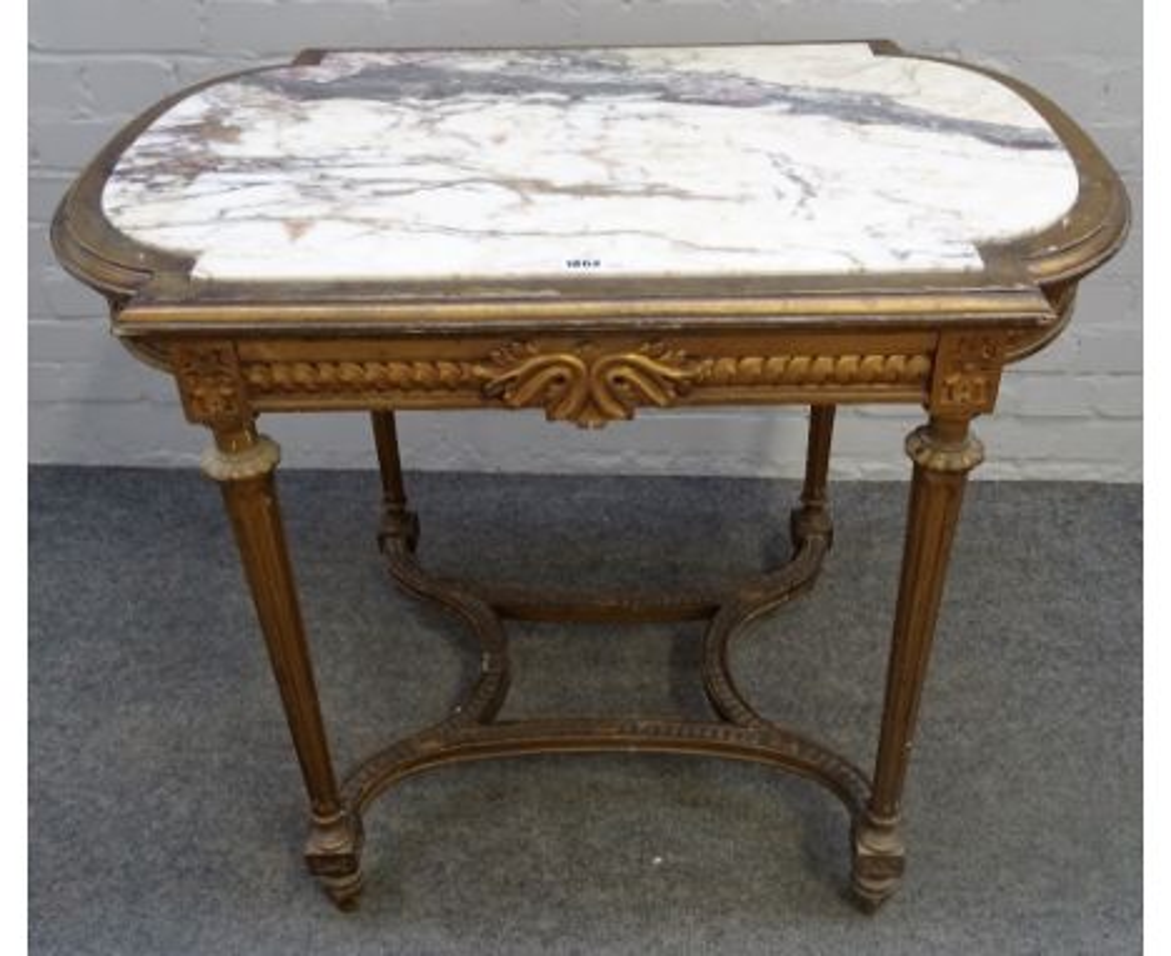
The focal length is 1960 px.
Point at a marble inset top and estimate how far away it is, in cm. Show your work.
Position in the image: (591, 163)
Edges: (111, 178), (1072, 163)
Size in the image = sqrt((1072 - 111)^2 + (178 - 163)^2) = 961 px
Actual size: about 89.9 cm
Depth = focal length * actual size / size in the image = 1960 * 89.9 / 961 = 183.4 cm
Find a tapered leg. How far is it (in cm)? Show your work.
Position in the image: (909, 644)
Edges: (869, 904), (949, 419)
Size in the image = sqrt((949 - 869)^2 + (904 - 419)^2) = 492 px
Actual size: about 46.5 cm
Depth = focal length * actual size / size in the image = 1960 * 46.5 / 492 = 185.2 cm
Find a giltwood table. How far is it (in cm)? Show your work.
Position in the image: (594, 321)
Edges: (113, 321), (1067, 314)
Size in the image = sqrt((1067 - 113)^2 + (321 - 314)^2) = 954 px
Actual size: about 85.1 cm
Depth = focal length * actual size / size in the image = 1960 * 85.1 / 954 = 174.8 cm
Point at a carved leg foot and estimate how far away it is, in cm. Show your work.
Position in the image: (339, 857)
Edges: (334, 817), (344, 909)
Size in the image = sqrt((344 - 334)^2 + (909 - 817)^2) = 93 px
Actual size: about 9.8 cm
Depth = focal length * actual size / size in the image = 1960 * 9.8 / 93 = 206.5 cm
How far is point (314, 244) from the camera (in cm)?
171.5
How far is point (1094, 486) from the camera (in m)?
2.717
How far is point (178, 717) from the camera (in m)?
2.358
